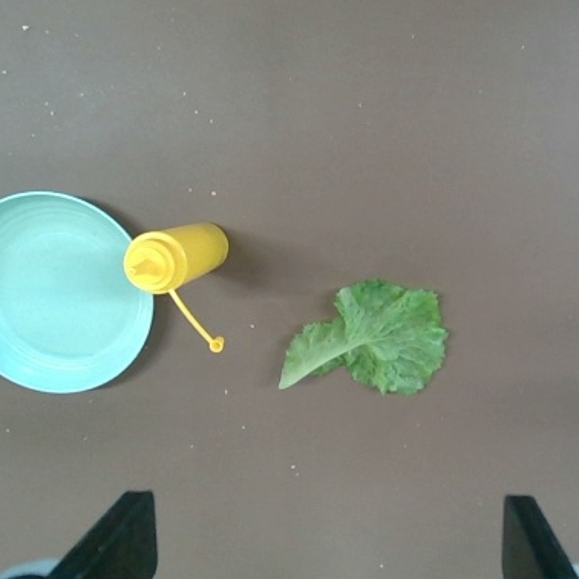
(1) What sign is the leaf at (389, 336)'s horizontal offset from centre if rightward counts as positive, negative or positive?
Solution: Positive
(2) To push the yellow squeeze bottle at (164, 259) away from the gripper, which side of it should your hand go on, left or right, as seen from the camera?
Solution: Right
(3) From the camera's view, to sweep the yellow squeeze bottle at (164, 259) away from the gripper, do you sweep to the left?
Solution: Yes
